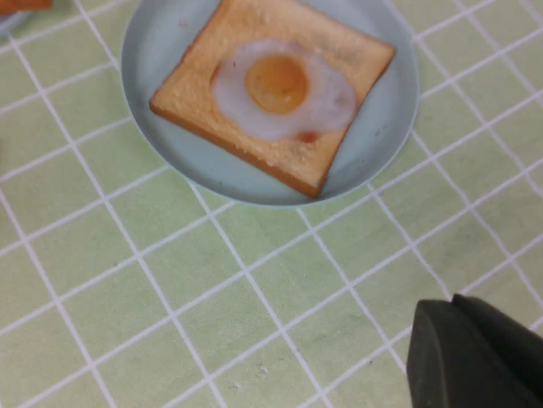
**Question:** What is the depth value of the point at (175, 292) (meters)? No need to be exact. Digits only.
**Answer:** 0.29

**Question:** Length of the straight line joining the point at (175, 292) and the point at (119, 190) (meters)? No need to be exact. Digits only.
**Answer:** 0.07

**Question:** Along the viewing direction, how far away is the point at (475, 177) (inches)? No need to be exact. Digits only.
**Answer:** 14

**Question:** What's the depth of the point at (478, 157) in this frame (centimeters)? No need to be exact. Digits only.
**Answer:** 35

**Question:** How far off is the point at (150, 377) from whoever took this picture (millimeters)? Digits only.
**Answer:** 270

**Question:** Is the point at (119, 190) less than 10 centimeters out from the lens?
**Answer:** no

